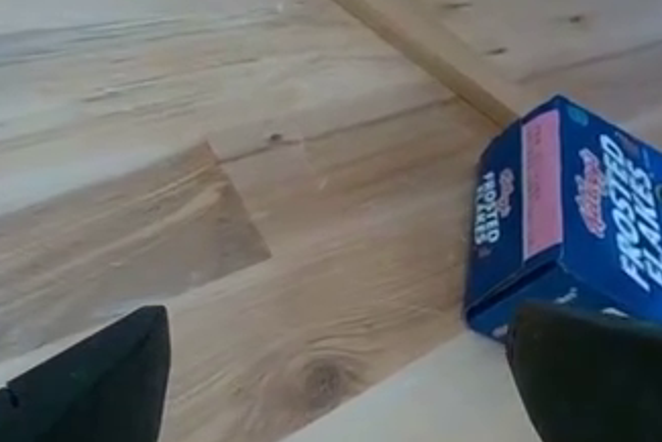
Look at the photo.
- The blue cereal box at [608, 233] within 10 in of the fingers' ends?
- yep
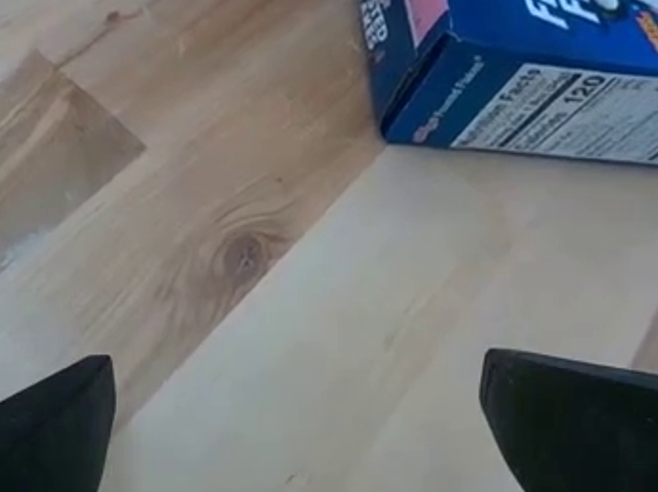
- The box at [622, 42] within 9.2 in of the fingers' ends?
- yep
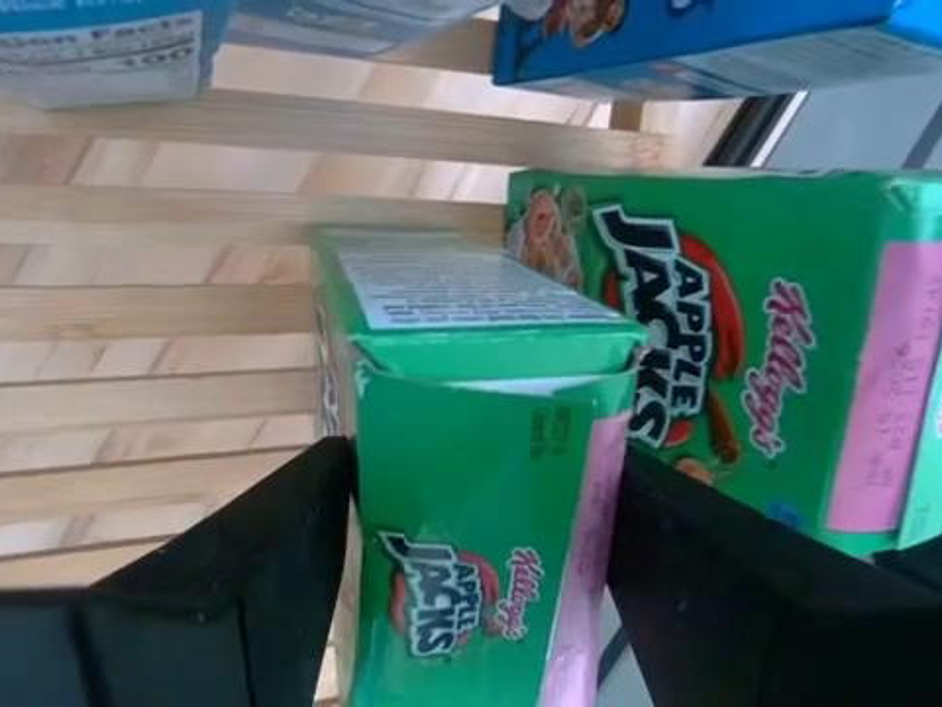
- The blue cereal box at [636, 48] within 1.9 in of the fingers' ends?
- nope
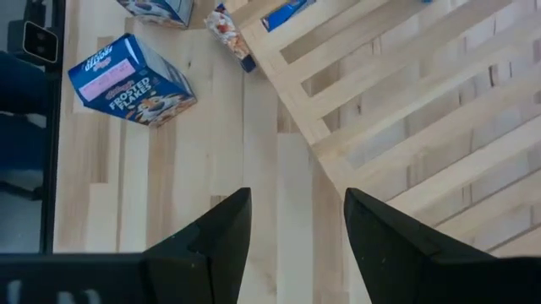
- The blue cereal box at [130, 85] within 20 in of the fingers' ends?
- yep
